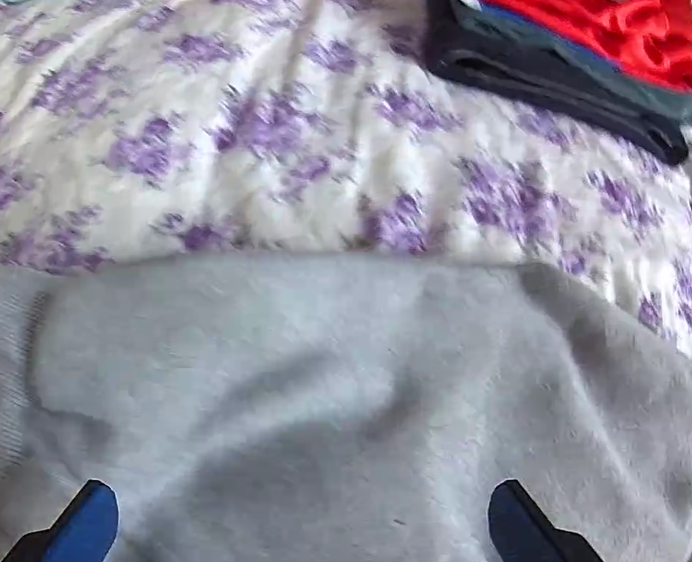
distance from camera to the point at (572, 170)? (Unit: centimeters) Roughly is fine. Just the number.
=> 28
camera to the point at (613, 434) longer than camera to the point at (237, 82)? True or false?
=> false
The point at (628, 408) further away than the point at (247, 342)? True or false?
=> true
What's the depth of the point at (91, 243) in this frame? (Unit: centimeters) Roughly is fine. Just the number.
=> 21
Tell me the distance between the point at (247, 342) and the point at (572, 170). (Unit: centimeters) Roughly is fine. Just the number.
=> 25
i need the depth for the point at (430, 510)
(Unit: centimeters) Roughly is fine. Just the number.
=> 14
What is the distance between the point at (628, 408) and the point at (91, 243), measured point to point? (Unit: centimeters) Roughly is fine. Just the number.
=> 28
